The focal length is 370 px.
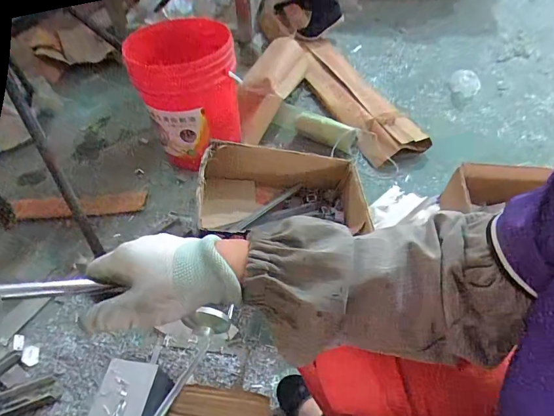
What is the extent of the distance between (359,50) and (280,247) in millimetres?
1452

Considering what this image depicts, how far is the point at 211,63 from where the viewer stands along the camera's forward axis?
2.995ft

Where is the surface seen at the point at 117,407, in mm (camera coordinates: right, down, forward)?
(-191, 238, 439)

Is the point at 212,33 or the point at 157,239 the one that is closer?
the point at 157,239

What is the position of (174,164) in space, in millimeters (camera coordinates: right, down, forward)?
(-333, -142, 1195)

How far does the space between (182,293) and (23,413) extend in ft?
2.31

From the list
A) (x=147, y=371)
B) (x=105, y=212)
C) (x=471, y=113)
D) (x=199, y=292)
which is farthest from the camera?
(x=471, y=113)

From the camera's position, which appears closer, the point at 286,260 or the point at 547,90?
the point at 286,260

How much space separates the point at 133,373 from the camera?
0.47 meters

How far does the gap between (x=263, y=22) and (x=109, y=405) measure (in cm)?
188.8

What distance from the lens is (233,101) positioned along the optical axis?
3.735 ft

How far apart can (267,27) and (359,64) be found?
628 mm

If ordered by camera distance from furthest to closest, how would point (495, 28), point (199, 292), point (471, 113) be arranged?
point (495, 28) > point (471, 113) > point (199, 292)

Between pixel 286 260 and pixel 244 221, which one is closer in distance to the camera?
pixel 286 260

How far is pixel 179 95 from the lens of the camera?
1.00 m

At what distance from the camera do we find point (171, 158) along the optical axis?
1.20 m

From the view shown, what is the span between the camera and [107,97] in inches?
68.66

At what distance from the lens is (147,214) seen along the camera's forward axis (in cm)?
105.4

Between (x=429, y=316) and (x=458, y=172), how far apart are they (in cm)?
68.9

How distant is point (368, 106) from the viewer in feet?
4.30

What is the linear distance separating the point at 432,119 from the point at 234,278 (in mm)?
1200

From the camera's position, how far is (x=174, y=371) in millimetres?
622

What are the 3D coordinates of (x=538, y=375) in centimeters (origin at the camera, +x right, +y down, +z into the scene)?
(15.9, 10.2, 22.2)
